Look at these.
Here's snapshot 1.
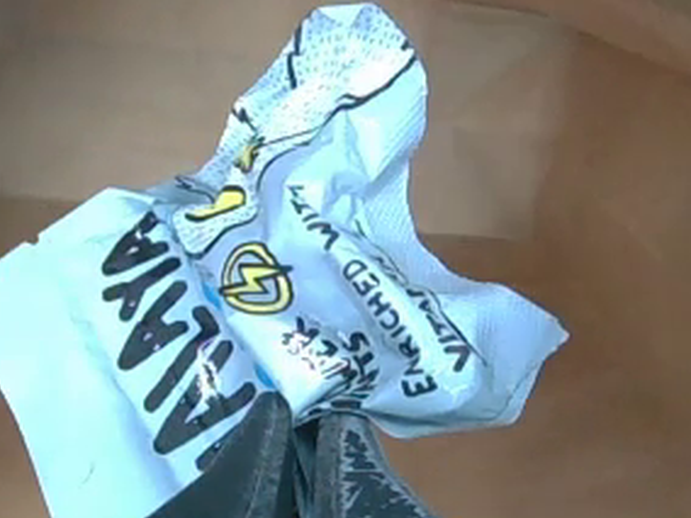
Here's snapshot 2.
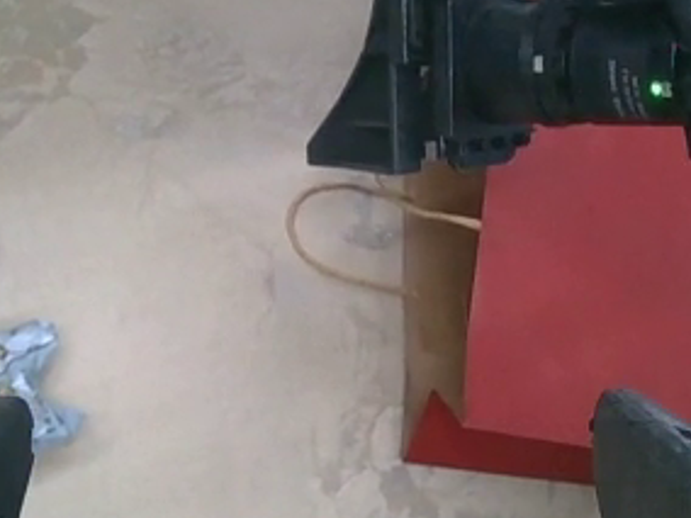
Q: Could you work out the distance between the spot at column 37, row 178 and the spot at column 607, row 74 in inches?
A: 13.2
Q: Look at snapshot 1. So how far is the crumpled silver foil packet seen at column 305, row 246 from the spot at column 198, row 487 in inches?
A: 1.8
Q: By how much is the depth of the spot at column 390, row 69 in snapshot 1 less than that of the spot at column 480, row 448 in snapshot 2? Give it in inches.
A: 18.5
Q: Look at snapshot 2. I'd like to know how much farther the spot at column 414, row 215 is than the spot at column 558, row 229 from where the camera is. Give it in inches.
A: 3.6
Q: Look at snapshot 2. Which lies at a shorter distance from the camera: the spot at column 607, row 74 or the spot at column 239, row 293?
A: spot at column 607, row 74
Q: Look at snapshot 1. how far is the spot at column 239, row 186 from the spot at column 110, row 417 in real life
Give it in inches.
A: 1.6
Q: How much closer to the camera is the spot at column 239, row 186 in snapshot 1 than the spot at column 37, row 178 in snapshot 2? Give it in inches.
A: 16.4
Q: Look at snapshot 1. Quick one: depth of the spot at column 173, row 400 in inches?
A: 5.7
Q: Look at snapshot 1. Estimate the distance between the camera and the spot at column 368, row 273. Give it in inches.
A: 5.3
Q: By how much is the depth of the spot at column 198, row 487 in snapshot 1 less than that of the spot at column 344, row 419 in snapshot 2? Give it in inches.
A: 19.5
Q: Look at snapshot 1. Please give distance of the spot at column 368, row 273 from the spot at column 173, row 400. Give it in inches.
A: 1.4
